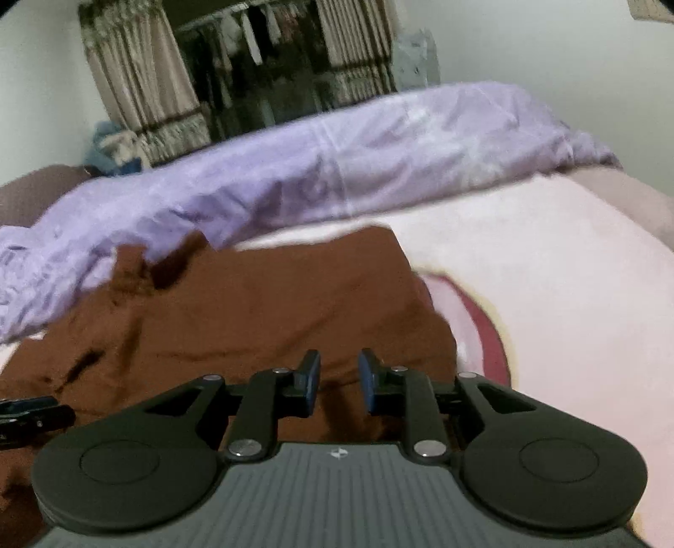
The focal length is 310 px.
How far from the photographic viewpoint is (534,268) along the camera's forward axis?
24.7 centimetres

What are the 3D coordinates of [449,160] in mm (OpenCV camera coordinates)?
(153, -164, 396)

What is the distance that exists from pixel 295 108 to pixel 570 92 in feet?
9.449

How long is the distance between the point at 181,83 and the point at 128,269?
7.425 feet

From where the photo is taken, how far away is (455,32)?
1.404 metres

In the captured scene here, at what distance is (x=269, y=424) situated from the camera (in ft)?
0.209

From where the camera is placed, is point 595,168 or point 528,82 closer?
point 595,168

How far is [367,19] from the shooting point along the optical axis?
1.764 meters

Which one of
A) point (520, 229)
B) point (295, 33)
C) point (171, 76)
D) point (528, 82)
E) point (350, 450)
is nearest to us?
point (350, 450)

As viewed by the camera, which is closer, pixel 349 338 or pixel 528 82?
pixel 349 338

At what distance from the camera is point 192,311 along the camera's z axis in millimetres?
243

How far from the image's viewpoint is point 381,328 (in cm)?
17.9

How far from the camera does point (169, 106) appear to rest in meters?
1.813

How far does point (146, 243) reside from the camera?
0.448 meters

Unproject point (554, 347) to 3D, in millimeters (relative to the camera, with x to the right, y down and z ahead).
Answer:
(151, 48, 178)

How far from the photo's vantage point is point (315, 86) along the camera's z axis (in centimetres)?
294.8

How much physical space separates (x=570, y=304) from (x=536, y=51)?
4.713 feet

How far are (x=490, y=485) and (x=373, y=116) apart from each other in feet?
2.113

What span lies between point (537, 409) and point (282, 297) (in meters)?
0.203

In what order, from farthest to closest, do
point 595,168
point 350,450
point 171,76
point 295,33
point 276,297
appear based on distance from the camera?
point 295,33, point 171,76, point 595,168, point 276,297, point 350,450

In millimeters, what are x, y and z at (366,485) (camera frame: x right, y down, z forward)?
(5, 36, 46)

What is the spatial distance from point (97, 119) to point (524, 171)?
311.8 cm

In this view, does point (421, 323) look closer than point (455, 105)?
Yes
